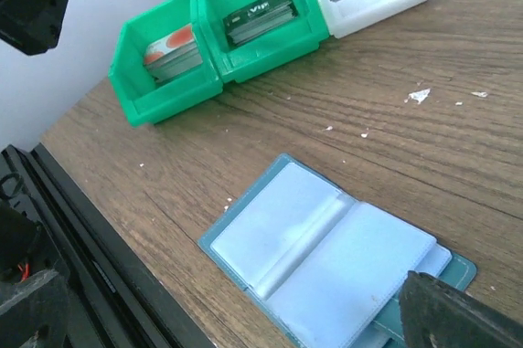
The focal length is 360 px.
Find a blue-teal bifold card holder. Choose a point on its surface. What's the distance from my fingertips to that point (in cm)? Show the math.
Where the fingertips would meet: at (234, 294), depth ~ 9.5 cm
Blue-teal bifold card holder: at (323, 259), depth ~ 22.9 cm
Forward = object depth - fingertip depth = 22.9 - 9.5 = 13.4 cm
Right of the fingertips ~ 5.9 cm
Down from the fingertips ~ 2.6 cm
Straight-line distance = sqrt(forward**2 + right**2 + down**2) = sqrt(13.4**2 + 5.9**2 + 2.6**2) = 14.9 cm
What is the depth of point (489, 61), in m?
0.290
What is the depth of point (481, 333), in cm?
6.4
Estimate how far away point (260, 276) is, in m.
0.247
